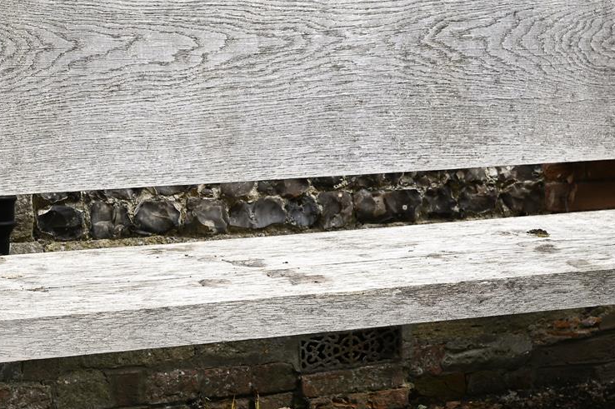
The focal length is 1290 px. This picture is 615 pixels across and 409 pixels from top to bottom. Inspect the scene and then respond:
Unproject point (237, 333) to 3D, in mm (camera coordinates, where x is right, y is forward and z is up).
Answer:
(-130, 2391, -238)

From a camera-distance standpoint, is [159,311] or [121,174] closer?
[159,311]

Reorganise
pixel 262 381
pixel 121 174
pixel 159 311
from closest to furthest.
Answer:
pixel 159 311 → pixel 121 174 → pixel 262 381

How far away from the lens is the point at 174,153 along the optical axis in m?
2.81

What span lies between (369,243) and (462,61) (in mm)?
499

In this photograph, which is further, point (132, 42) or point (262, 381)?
point (262, 381)

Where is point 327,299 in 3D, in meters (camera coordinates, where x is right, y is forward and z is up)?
(0.04, 2.43, -0.18)

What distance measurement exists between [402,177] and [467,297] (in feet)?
3.14

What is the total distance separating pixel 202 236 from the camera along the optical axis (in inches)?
129

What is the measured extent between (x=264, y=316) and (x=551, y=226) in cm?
94

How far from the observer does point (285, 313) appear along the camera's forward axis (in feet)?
7.90

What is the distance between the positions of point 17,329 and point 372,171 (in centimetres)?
101

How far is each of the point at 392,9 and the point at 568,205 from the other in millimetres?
919

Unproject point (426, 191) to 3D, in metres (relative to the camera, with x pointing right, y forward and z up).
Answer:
(0.32, 3.46, 0.04)

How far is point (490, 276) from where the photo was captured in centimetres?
255

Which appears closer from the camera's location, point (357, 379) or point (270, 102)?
point (270, 102)

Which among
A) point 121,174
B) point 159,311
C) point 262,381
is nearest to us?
point 159,311

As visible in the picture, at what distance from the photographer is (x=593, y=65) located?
3.14 m

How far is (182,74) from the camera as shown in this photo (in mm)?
2814

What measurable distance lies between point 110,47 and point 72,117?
0.57ft

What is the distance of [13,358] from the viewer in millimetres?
2249

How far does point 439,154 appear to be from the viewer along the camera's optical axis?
118 inches

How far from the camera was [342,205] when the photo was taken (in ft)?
11.1
